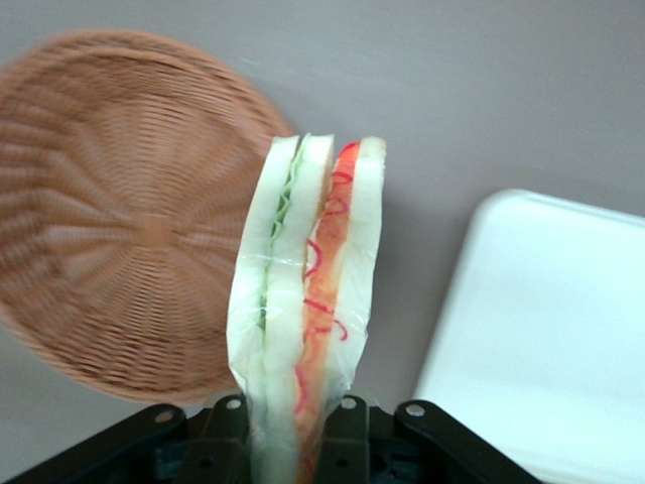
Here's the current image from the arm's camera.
What's the camera depth reading for the sandwich at (301, 301) (inches)? No need to be exact.
=> 5
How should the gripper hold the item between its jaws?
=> Gently, without squashing it.
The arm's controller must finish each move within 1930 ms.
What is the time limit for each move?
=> Each move must finish within 1930 ms.
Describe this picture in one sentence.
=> A black gripper is at a sandwich in clear wrapping, with a round woven basket on the left and a white tray-like object on the right, all over a grey surface.
Which one is closer up, the spot at (399, 125) or the spot at (141, 55)?
=> spot at (141, 55)
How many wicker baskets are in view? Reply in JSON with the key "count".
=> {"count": 1}
How far is the spot at (399, 125) from the sandwich at (301, 301) (inches)? No need to be exact.
=> 9
